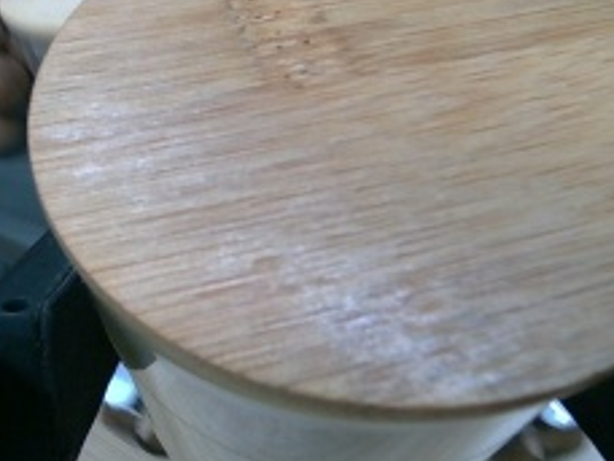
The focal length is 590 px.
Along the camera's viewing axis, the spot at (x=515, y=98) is 6 centimetres out.
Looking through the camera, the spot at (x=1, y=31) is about 21 centimetres away.
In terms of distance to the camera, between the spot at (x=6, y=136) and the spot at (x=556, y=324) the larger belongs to the spot at (x=6, y=136).
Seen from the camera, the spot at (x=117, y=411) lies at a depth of 20 centimetres.
